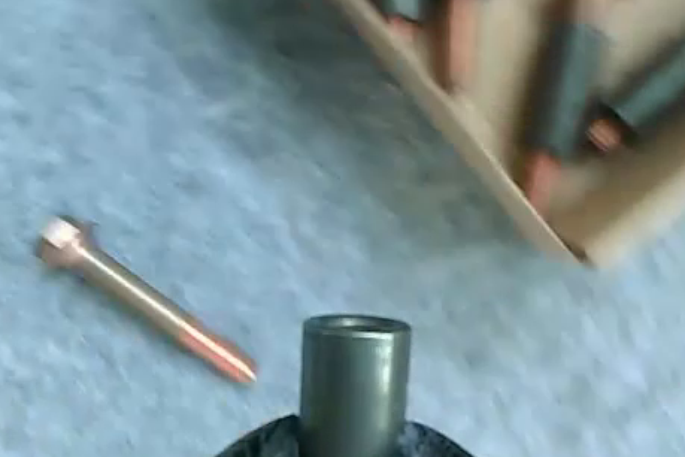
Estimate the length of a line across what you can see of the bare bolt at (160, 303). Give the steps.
True size ≈ 7.4 cm
Edges: (42, 229), (254, 362)
Size in pixels = √((254 − 42)² + (362 − 229)²) = 250 px
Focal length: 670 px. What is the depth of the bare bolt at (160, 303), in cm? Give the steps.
Distance = focal length × true size ÷ size in pixels = 670 × 7.4 ÷ 250 = 19.8 cm
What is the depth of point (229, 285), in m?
0.209
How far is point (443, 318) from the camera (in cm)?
21.3
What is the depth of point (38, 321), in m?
0.210
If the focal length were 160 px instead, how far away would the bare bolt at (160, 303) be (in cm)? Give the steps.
Distance = focal length × true size ÷ size in pixels = 160 × 7.4 ÷ 250 = 4.7 cm
